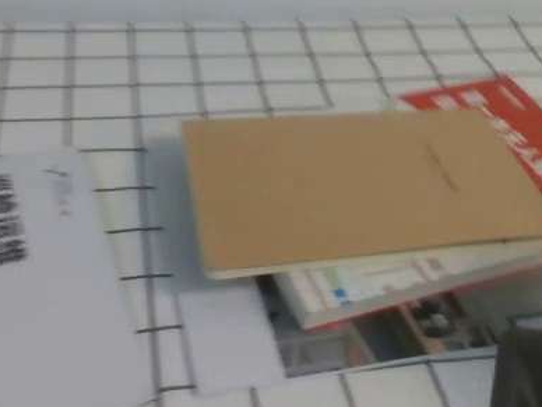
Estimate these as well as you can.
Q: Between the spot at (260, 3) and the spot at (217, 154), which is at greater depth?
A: Farther: the spot at (260, 3)
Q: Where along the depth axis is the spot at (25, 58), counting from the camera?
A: I'd say 0.638 m.
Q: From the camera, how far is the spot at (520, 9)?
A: Roughly 0.748 m from the viewpoint.
